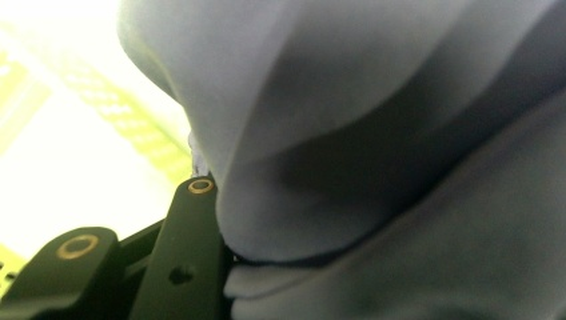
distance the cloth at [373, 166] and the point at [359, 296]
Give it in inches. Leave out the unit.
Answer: 1.1
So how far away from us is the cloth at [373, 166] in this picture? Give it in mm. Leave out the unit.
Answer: 52
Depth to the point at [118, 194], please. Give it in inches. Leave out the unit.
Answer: 10.4
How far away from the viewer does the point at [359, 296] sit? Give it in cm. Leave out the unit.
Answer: 5.8
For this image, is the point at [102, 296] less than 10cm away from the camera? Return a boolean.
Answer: True
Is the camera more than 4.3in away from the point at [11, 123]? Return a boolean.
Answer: True
